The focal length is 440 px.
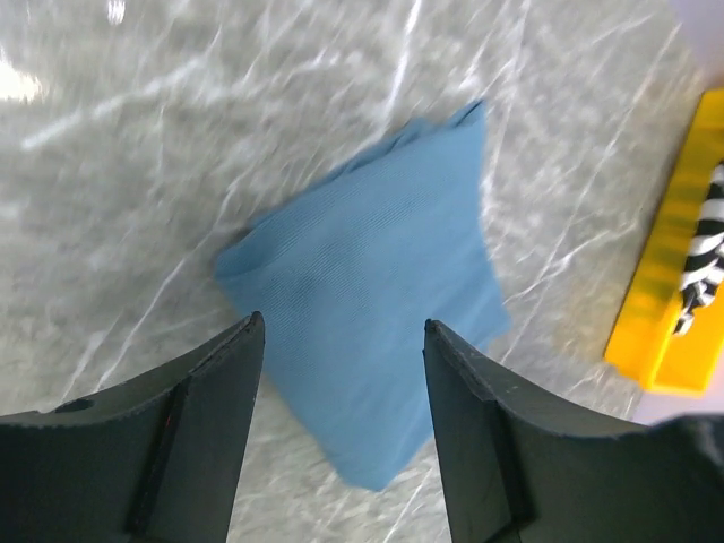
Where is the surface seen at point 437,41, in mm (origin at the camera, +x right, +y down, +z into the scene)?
(48, -146, 276)

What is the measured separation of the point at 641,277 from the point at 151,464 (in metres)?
0.59

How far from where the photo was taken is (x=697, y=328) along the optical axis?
652 mm

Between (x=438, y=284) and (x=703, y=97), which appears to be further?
(x=703, y=97)

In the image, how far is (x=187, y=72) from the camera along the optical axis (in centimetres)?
19.9

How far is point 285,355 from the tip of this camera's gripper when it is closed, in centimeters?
11.3

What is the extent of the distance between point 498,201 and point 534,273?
0.10 metres

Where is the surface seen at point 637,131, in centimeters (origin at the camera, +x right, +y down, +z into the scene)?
(28.9, -14.9, 45.6)

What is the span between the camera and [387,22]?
0.25 meters

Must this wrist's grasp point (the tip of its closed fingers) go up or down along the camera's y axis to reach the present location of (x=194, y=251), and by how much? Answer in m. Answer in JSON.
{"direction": "up", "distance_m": 0.029}

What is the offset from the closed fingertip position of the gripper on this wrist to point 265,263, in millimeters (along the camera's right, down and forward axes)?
(-43, -24, 79)

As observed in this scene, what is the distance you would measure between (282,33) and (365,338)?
0.585ft

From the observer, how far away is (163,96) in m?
0.20

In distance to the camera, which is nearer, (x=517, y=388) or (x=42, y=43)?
(x=517, y=388)

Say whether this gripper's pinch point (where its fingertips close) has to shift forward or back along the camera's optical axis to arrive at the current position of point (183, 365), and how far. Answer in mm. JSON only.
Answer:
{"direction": "back", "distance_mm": 51}

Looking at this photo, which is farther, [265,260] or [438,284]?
[438,284]

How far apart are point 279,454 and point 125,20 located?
25.0 centimetres

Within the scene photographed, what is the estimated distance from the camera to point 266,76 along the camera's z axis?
0.22 m

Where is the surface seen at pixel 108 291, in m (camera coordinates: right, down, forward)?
(-0.116, 0.008, 0.203)

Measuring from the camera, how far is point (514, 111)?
0.34 m

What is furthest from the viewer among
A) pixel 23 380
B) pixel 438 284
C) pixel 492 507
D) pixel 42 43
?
pixel 438 284

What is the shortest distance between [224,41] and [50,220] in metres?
0.11

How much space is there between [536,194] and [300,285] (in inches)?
9.48

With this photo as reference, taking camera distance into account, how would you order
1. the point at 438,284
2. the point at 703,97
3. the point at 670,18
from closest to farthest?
1. the point at 438,284
2. the point at 670,18
3. the point at 703,97

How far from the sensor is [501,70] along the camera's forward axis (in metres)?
0.32

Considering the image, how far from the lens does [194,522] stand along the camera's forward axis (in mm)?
91

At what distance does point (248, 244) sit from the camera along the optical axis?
226 mm
